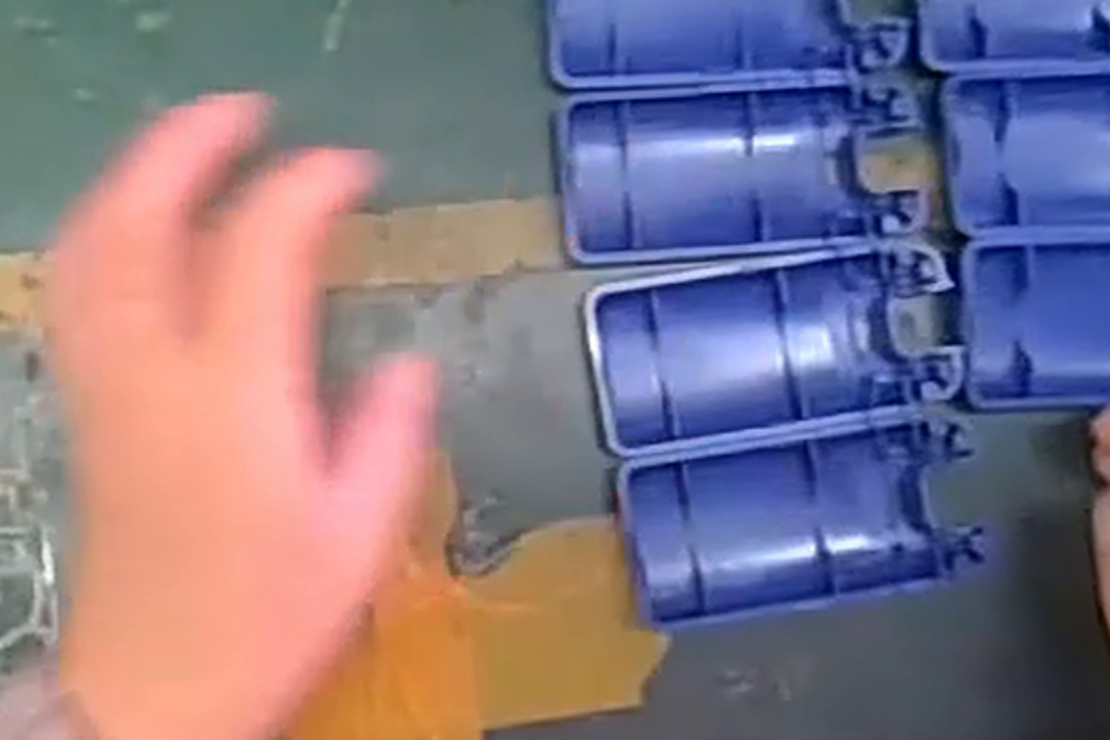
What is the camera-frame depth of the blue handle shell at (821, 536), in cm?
44.5
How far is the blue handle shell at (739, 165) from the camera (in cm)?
45.2
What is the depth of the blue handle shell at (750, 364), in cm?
44.8
